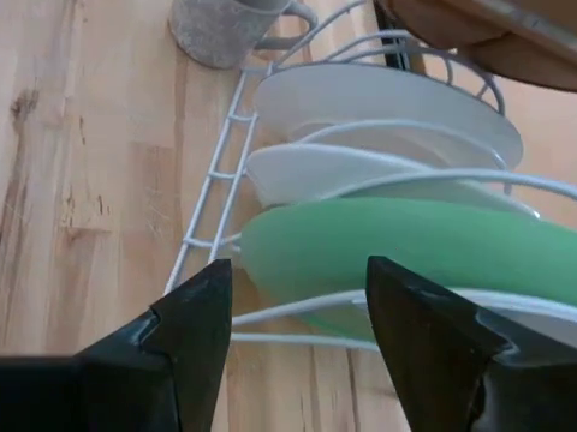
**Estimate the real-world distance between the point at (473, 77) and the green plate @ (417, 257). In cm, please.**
66.8

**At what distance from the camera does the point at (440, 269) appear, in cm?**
16.2

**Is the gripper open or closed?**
The gripper is open.

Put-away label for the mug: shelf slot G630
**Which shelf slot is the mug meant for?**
The mug is meant for shelf slot G630.

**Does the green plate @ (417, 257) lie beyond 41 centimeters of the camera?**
No.

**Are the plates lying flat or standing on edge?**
The plates are standing on edge in the rack.

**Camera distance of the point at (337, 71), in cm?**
25.2

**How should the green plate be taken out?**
Grip it by its rim and lift it straight up, clear of the rack's wires.

